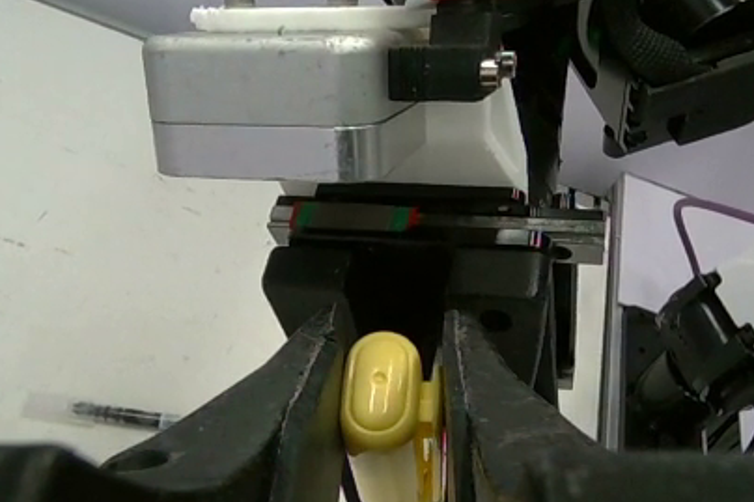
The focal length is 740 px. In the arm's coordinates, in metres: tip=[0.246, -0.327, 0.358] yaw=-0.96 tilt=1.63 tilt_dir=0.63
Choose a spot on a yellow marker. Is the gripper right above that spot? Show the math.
Yellow marker: pixel (390, 417)
Spot straight below the gripper: below the image
Error right in the image ≈ -0.002 m
Error up in the image ≈ -0.024 m, ignoring height (the point only appears above the landing spot because of the viewpoint)
Image right, in the arm's axes = (cos(yaw), sin(yaw)) = (cos(-0.96), sin(-0.96)) = (0.574, -0.819)
Image up, in the arm's axes = (-sin(yaw), cos(yaw)) = (0.819, 0.574)
Move = error right × image right + error up × image up = -0.002 × (0.574, -0.819) + (-0.024) × (0.819, 0.574) = (-0.021, -0.012) m
Goal = tip + move = (0.246, -0.327) + (-0.021, -0.012) = (0.225, -0.339) m
Length of the move = √((-0.021)² + (-0.012)²) = 0.024 m
Lined up (within 0.02 m)? 0.024 ≥ 0.02, so no
